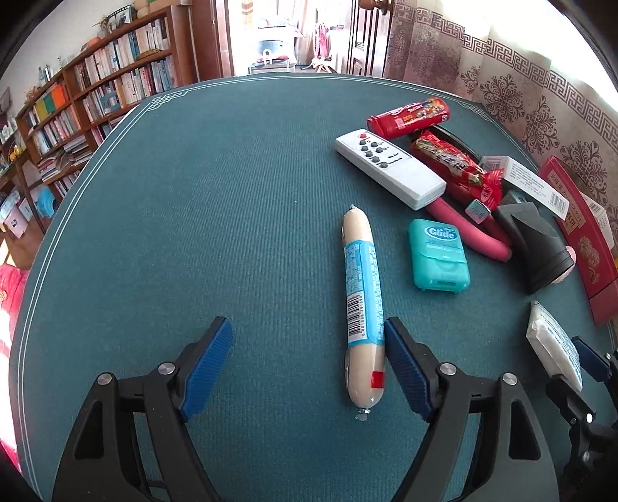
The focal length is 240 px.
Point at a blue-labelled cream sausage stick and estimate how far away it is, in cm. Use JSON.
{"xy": [365, 317], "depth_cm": 11.0}
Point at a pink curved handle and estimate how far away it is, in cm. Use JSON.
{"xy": [479, 241], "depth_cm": 14.3}
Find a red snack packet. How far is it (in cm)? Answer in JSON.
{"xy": [402, 121], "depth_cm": 19.0}
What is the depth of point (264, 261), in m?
0.145
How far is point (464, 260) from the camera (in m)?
0.129
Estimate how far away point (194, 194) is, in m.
0.176
